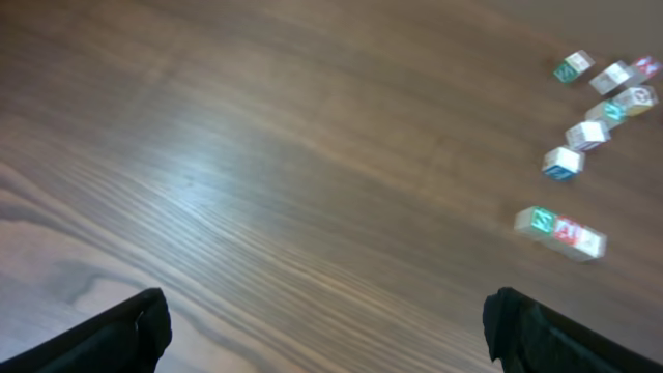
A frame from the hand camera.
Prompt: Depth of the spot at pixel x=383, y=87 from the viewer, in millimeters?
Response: About 485mm.

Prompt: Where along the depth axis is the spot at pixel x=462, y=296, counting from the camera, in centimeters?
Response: About 38.7cm.

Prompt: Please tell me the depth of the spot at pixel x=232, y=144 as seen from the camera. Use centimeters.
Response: About 42.7cm.

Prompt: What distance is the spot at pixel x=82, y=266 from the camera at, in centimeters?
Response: About 35.7cm.

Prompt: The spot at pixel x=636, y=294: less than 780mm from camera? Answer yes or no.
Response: Yes.

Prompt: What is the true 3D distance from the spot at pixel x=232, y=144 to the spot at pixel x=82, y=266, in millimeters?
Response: About 211mm.

